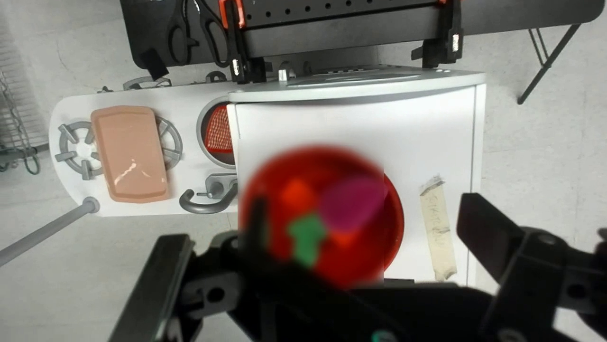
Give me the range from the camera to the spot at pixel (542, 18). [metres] 0.426 m
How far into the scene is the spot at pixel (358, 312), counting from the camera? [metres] 0.075 m
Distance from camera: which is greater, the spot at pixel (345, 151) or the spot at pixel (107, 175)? The spot at pixel (107, 175)
